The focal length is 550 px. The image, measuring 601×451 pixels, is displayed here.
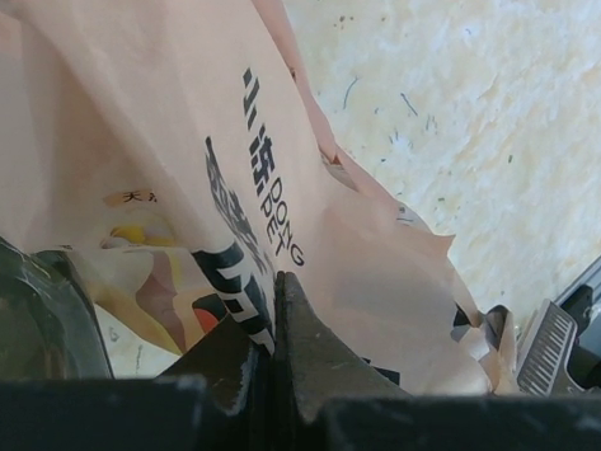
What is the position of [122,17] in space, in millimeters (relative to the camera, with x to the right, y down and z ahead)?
(-28, -32, 83)

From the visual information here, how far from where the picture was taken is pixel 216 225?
0.094 metres

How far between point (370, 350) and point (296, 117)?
76 mm

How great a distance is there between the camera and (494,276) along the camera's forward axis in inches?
20.26

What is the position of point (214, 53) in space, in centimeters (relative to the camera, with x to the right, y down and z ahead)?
(-1.7, -3.4, 10.8)

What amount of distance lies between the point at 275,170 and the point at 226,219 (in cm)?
4.8

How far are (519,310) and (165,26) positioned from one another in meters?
0.559

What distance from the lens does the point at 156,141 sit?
0.287 ft

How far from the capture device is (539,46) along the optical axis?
423 millimetres

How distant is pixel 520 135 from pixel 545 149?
0.162 feet

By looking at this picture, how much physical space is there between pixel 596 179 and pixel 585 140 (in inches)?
2.72

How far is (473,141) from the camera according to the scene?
1.362ft

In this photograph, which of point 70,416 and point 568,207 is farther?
point 568,207

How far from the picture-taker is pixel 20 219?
0.154 metres

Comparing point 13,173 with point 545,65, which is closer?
point 13,173

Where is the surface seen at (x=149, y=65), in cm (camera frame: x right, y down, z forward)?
(-2.5, -2.6, 8.7)

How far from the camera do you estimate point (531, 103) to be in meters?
0.445

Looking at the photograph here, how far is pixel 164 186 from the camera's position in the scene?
89 millimetres

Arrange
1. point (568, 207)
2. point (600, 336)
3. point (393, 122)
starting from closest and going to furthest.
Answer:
point (393, 122), point (568, 207), point (600, 336)

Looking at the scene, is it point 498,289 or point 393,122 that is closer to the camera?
point 393,122

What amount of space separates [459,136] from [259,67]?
0.298m

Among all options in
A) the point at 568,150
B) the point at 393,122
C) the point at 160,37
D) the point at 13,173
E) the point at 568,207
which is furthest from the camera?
the point at 568,207

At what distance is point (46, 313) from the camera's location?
0.556 ft
